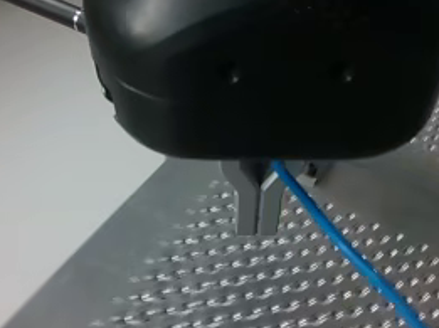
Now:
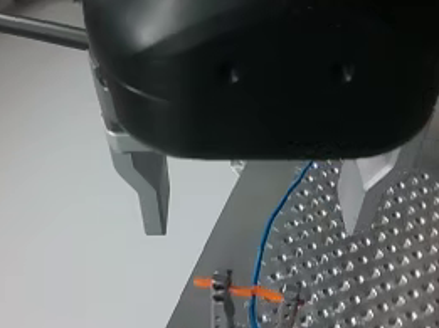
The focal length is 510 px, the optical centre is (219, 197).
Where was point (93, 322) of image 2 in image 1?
hidden
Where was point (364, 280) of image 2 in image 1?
[238, 319]
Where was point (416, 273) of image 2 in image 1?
[301, 322]
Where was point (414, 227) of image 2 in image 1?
[318, 270]
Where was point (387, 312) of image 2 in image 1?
out of view
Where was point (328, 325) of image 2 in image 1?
out of view
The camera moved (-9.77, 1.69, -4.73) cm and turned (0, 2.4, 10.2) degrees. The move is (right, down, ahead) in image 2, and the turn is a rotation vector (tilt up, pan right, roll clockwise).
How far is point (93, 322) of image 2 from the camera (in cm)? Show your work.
In image 1: hidden, so can't triangulate
Depth ≈ 113.6 cm
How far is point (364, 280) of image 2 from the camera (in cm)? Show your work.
In image 1: (238, 319)
Lens distortion: small
Without the rotation = (238, 319) rotated by (0, -2.4, -10.2) degrees = (238, 315)
Parallax in x = 238 − 364 = -126 px
Pixels from centre = 238 − 219 = 19 px
Depth = (focal length × move right − pixels from centre × move ahead) / parallax = (510 × (-9.77) − 19 × (-4.73)) / (-126) = (-4982.7 − (-89.87)) / (-126) = -4892.83 / (-126) = 38.8 cm
